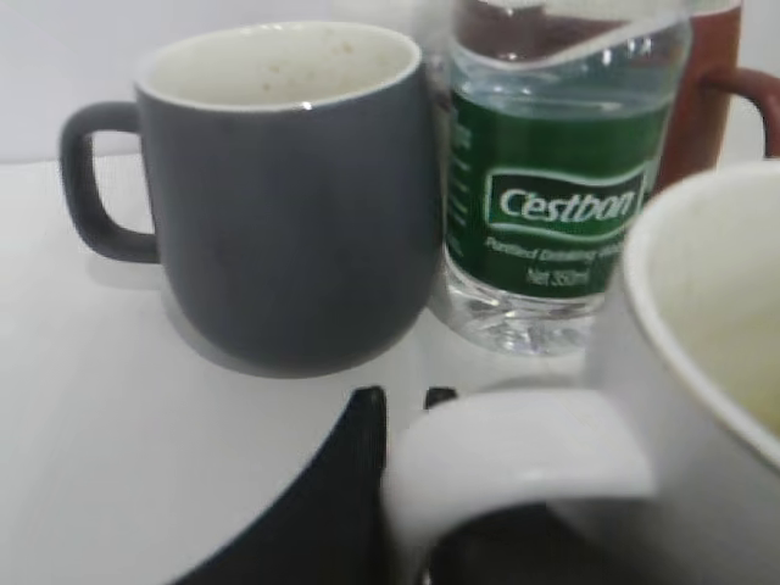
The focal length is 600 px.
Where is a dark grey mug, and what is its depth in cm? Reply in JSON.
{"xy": [282, 195], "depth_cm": 14.5}
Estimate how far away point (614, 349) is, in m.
0.083
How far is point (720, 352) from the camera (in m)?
0.116
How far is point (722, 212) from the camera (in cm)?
10.2
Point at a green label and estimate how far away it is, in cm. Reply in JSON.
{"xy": [553, 183], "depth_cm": 15.1}
